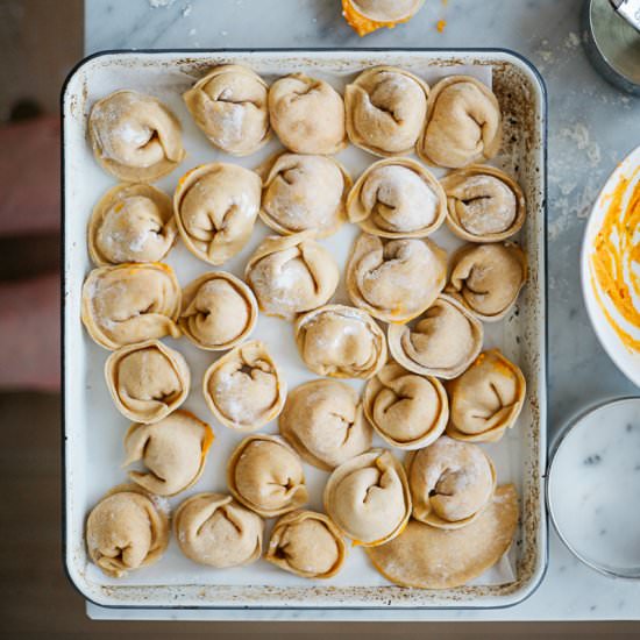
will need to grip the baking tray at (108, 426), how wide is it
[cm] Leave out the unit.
31.3
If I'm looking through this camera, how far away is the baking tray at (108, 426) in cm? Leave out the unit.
85.4
